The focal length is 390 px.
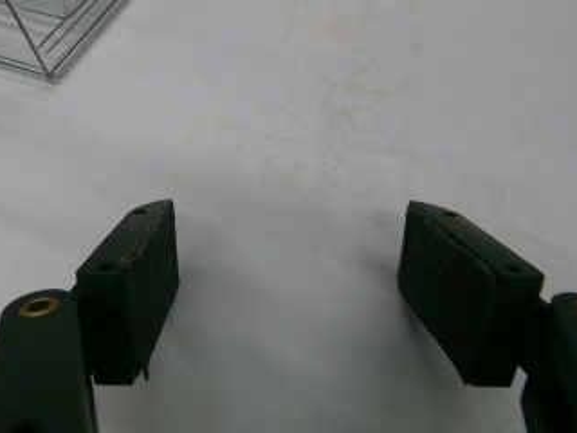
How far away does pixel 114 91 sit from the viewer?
14.2 cm

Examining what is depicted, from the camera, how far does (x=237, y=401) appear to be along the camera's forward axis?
9.7 centimetres

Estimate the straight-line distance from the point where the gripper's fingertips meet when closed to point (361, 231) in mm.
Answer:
25

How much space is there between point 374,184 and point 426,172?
0.063ft

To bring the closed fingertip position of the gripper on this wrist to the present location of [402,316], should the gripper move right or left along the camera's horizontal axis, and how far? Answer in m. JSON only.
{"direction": "right", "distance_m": 0.028}

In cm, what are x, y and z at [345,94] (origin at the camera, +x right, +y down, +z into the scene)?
(2.1, -4.6, 15.0)

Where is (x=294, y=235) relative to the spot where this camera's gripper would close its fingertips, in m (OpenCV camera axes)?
(0.002, -0.001, 0.008)

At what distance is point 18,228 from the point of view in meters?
0.113

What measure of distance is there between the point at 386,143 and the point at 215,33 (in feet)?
0.278

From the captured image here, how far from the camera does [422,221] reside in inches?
3.48

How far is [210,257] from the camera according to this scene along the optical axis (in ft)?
0.377

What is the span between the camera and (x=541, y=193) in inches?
5.36

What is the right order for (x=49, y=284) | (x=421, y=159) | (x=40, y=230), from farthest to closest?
(x=421, y=159), (x=40, y=230), (x=49, y=284)

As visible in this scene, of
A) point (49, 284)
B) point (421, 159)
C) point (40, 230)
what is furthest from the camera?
point (421, 159)

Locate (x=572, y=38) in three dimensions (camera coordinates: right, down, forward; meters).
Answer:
(0.121, -0.076, 0.177)

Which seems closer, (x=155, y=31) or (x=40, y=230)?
(x=40, y=230)

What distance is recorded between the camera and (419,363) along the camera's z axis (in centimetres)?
9.8

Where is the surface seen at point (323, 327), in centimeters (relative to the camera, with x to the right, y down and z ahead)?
(0.9, 3.0, 10.8)

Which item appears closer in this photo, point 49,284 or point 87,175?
point 49,284

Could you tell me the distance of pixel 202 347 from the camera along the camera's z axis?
103mm

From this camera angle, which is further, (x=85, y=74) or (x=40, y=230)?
(x=85, y=74)

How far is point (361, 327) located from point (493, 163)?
0.253 ft

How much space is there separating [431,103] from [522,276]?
0.331 feet

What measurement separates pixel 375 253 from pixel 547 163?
0.073 meters

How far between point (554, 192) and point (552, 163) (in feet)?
0.040

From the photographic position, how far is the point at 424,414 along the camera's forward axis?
0.100 m

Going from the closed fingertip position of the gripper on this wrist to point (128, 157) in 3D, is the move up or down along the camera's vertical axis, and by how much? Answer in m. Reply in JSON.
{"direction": "up", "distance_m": 0.026}
